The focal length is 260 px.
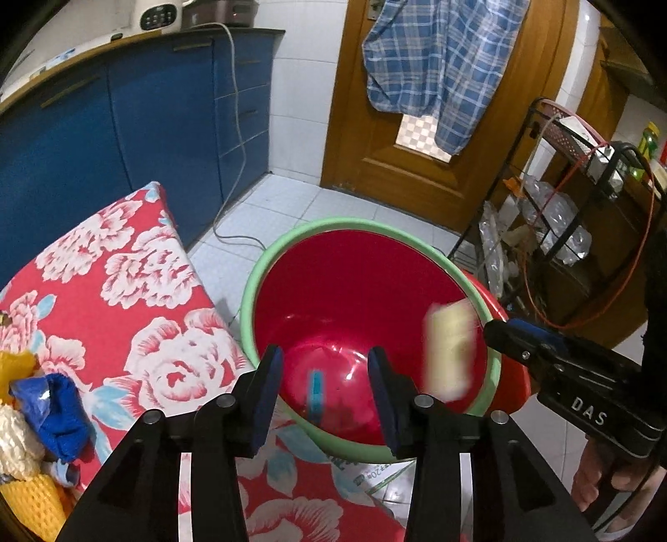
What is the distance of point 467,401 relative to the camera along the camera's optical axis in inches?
7.51

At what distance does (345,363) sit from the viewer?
1.410ft

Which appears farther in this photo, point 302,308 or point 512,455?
point 302,308

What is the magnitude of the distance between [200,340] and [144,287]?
0.08 meters

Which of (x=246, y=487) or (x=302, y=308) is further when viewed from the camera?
(x=302, y=308)

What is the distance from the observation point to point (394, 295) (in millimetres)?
348

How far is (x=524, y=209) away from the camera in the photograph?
0.43 m

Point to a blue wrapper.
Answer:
(54, 408)

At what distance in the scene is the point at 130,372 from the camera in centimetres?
13.8

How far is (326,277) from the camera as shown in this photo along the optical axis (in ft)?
1.08

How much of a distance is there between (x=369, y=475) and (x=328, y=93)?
1243mm

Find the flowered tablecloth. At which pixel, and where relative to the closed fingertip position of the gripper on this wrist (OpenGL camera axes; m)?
[125,292], offset (-0.177, 0.029, -0.044)

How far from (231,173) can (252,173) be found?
6.89 inches

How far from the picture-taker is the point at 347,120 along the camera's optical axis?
3.064 ft

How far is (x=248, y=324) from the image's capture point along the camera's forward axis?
194mm

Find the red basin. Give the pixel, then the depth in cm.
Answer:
(267, 267), 23.0 cm

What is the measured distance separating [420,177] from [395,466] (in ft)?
3.59

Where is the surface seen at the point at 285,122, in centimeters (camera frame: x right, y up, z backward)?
(-19.6, 76.7, -102.4)

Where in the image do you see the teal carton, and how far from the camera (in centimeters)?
(316, 392), 38.8 centimeters

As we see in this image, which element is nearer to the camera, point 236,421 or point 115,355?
point 236,421

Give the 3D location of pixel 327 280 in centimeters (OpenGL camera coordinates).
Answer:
(-0.1, 0.7, -33.3)
